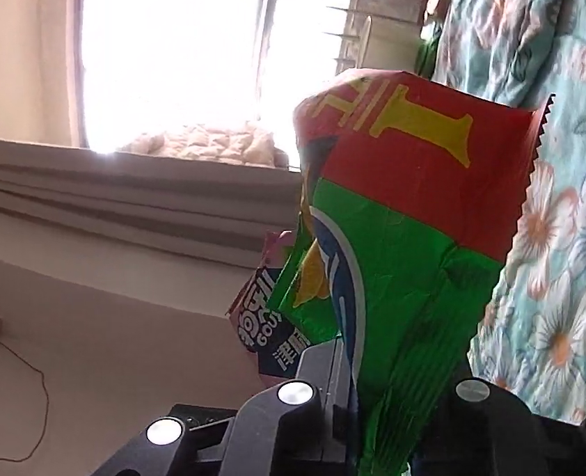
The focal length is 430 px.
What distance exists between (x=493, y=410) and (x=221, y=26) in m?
2.70

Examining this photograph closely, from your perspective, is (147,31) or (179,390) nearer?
(179,390)

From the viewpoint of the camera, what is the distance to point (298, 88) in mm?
2499

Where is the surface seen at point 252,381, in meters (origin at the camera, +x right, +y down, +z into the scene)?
(-0.185, 0.604, 1.741)

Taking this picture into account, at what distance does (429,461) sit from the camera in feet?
0.23

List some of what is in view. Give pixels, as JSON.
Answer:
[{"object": "purple bag", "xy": [262, 328]}]

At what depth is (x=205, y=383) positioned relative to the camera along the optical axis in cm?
179.3

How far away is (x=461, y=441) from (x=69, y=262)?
72.56 inches

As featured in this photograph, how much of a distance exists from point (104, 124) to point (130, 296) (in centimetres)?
184.9

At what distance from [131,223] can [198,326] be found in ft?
1.74

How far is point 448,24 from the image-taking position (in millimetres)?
347

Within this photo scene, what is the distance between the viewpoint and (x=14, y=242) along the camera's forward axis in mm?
1652

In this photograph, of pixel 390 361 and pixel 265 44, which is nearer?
pixel 390 361

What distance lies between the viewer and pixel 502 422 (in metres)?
0.07

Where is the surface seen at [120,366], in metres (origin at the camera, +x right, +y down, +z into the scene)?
(-0.816, 0.592, 1.814)

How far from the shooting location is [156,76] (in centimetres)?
261.8

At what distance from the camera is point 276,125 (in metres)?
2.67

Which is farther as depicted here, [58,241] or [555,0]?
[58,241]
